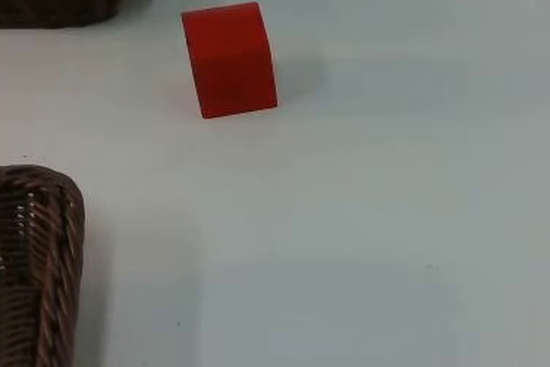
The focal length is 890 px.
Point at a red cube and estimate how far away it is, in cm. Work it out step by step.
Position in the image: (229, 59)
Edge pixels: (221, 6), (240, 113)
Apparent size = sqrt((240 - 221)**2 + (113 - 6)**2) = 109 px
Actual size ~ 6.6 cm
Depth = focal length * actual size / apparent size = 890 * 6.6 / 109 = 53.9 cm
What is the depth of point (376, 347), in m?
0.452
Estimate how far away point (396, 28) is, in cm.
61.9
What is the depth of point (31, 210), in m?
0.455
